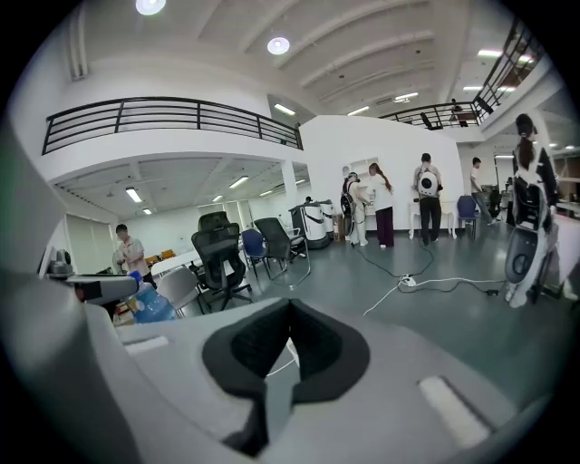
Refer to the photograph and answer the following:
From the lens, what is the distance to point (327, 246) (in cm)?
318.4

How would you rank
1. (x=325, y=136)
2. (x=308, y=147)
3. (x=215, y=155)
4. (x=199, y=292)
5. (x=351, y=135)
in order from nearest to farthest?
1. (x=199, y=292)
2. (x=215, y=155)
3. (x=351, y=135)
4. (x=325, y=136)
5. (x=308, y=147)

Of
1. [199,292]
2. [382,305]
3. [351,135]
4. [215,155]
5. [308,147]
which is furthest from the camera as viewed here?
[308,147]

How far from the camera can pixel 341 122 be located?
3.074 meters

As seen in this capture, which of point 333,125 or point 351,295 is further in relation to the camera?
point 333,125

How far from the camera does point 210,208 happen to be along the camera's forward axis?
6.440 meters

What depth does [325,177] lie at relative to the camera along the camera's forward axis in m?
3.824

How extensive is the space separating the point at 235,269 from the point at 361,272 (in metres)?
1.662

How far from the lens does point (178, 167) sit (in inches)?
98.17

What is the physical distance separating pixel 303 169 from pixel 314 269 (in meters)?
4.705

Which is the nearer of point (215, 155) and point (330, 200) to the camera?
point (215, 155)

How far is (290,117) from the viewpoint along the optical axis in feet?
18.531

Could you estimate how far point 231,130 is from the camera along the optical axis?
2.610 meters

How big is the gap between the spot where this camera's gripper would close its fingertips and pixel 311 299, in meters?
1.580

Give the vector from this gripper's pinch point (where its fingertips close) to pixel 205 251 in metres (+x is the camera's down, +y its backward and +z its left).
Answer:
(0.158, -1.115, 0.844)

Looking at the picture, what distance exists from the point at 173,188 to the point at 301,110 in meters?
5.898

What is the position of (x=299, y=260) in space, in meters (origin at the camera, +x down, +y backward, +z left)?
(0.616, -2.734, -0.169)

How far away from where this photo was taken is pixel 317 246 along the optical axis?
3.103m

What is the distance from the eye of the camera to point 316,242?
3.090 meters

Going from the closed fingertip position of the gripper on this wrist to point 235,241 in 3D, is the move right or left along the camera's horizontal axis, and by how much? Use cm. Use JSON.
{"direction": "left", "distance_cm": 63.0}

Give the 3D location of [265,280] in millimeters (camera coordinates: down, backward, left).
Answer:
(827, -2153, 428)

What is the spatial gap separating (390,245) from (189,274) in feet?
10.278

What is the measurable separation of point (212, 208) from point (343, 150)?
21.237 ft

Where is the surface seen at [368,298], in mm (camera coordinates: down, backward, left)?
(719, -1241, -810)

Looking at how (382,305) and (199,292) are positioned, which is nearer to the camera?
(382,305)

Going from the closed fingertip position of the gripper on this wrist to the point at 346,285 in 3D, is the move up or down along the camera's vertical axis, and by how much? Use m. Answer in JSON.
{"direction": "down", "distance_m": 0.643}

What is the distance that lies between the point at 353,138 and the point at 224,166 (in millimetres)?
3397
